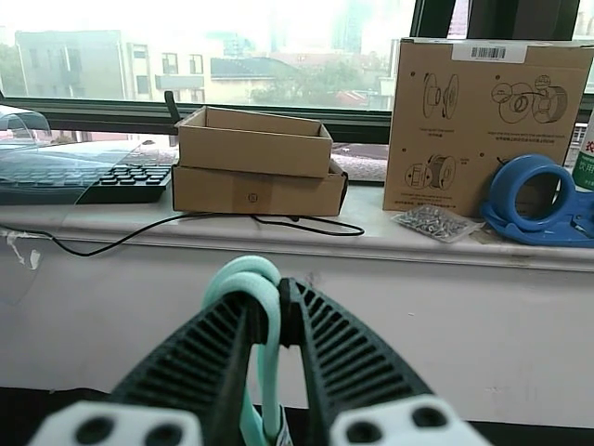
[request] Is the point at (194, 19) more in the foreground than the point at (571, 331)? Yes or no?
[reply] No
[request] Is the point at (491, 20) more in the foreground than the point at (435, 406)? Yes or no?
[reply] No
[request] Is the point at (147, 265) more in the foreground than the point at (296, 91)? Yes or no?
[reply] Yes
[request] Tell me how far into the scene the point at (542, 263) sits, measured from the camera. Round it.
[reply] Around 0.45 metres
